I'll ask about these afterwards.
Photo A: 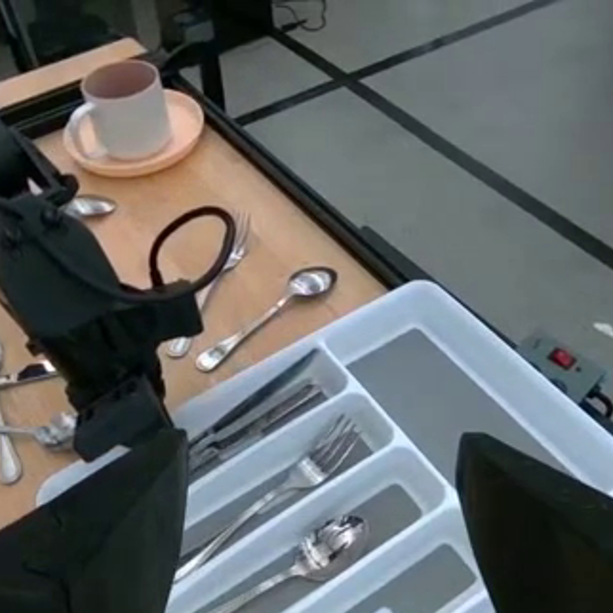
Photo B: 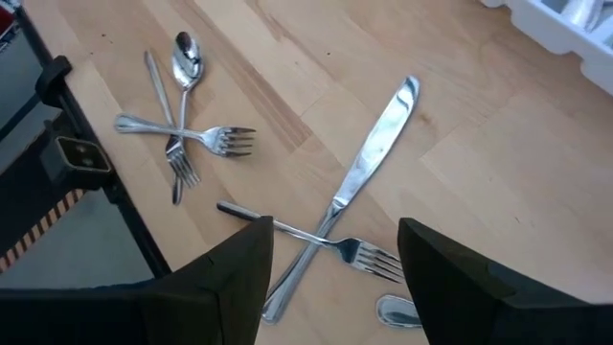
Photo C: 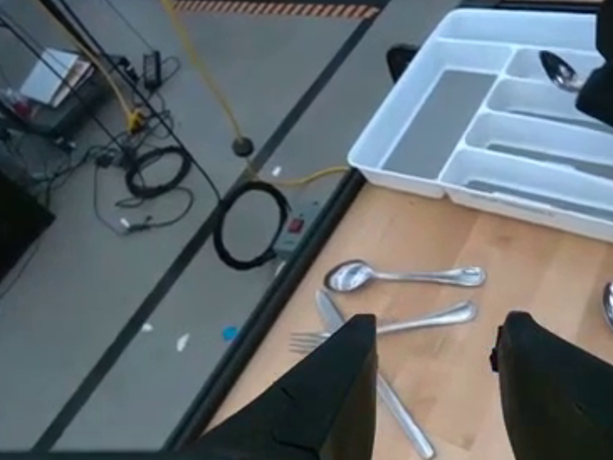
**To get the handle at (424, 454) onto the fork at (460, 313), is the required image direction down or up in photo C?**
up

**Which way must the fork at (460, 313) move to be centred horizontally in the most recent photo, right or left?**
left

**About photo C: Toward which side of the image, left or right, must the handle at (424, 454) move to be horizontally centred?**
left

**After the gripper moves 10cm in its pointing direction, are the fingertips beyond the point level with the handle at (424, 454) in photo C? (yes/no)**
no

